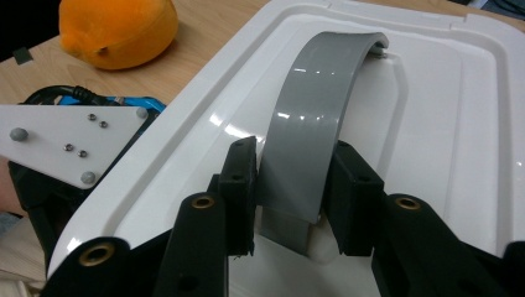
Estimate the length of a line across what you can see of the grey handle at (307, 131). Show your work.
True size ≈ 2.4 cm
Opposite edges: (271, 119), (336, 142)
Size in pixels = sqrt((336 - 271)^2 + (142 - 119)^2) = 69 px
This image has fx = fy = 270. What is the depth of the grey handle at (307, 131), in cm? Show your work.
Distance = focal length * true size / size in pixels = 270 * 2.4 / 69 = 9.4 cm
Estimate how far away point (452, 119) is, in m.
0.132
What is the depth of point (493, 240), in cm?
9.1
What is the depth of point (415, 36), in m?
0.179
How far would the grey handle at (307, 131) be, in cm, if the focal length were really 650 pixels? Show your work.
Distance = focal length * true size / size in pixels = 650 * 2.4 / 69 = 22.6 cm
